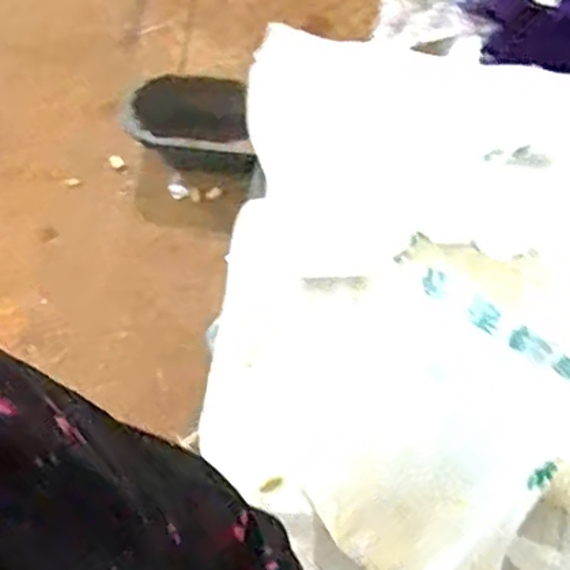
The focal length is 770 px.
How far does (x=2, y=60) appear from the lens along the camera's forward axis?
159.6 centimetres

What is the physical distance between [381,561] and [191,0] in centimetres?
117.5

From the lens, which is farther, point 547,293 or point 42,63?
point 42,63

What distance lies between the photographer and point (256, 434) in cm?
73.0

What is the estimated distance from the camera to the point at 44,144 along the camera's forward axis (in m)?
1.496

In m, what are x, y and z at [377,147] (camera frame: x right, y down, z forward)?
(0.091, -0.135, 0.767)

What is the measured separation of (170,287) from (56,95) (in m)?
0.448

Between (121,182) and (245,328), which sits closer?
(245,328)

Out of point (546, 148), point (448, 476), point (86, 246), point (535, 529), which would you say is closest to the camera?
point (448, 476)

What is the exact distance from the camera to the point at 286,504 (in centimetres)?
70.3

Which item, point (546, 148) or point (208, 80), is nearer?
point (546, 148)

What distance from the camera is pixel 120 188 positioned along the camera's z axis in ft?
4.827

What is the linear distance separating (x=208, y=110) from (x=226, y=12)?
19.0 centimetres

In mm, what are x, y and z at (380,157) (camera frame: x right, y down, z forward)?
(94, -125, 765)

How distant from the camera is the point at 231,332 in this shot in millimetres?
770

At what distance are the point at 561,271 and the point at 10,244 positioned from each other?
1.063 m

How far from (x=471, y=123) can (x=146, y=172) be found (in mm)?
835

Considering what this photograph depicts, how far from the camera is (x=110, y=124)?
147.6 centimetres

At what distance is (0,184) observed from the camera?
148.7cm

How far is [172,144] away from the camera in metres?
1.446

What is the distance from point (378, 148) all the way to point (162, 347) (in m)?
0.741

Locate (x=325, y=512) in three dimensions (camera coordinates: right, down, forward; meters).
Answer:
(0.036, 0.200, 0.668)

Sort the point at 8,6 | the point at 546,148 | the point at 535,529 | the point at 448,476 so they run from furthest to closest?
the point at 8,6 → the point at 546,148 → the point at 535,529 → the point at 448,476
